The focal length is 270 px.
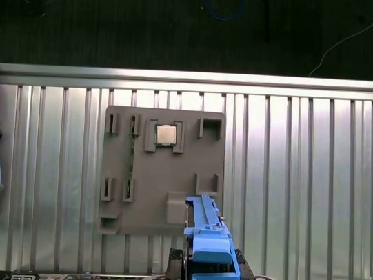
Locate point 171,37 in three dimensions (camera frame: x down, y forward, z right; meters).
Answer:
(-0.488, 1.305, -0.072)

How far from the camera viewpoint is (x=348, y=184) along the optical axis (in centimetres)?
48.3

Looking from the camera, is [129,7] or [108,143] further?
[129,7]

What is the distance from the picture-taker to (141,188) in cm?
46.2

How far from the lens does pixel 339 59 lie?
1.333 meters

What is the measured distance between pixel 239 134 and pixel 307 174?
141 mm

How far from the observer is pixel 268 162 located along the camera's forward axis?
0.481 meters

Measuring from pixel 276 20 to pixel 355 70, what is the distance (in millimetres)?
468

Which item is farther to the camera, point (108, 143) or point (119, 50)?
point (119, 50)

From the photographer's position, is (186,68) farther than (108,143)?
Yes

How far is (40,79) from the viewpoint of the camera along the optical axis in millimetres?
475

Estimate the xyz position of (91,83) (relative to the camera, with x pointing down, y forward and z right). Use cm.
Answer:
(-9.8, 47.7, -16.5)

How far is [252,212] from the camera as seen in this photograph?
47.5cm

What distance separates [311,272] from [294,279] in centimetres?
3.2

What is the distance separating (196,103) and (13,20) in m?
1.268

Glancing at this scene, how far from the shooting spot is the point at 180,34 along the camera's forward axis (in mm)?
1307

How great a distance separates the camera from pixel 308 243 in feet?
1.558
